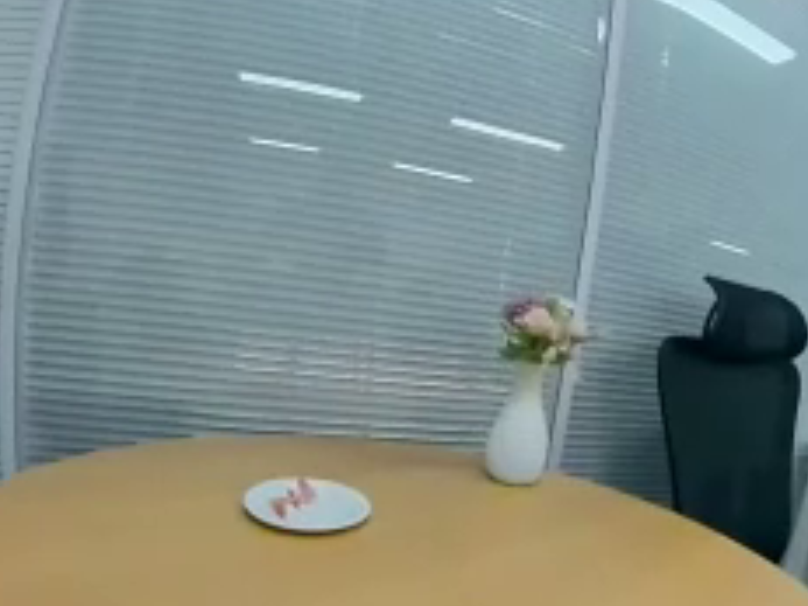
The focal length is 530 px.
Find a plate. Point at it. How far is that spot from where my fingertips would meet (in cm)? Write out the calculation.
Where the fingertips would meet: at (473, 588), depth ≈ 11.0 cm
Plate: at (306, 509), depth ≈ 60.2 cm
Forward = object depth - fingertip depth = 60.2 - 11.0 = 49.2 cm
Right of the fingertips ≈ -16.4 cm
Down from the fingertips ≈ 14.1 cm
Distance = sqrt(forward^2 + right^2 + down^2) = sqrt(49.2^2 + (-16.4)^2 + 14.1^2) = 53.7 cm
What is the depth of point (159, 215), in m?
0.841
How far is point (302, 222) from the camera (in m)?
0.916
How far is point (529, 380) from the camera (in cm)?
82.1
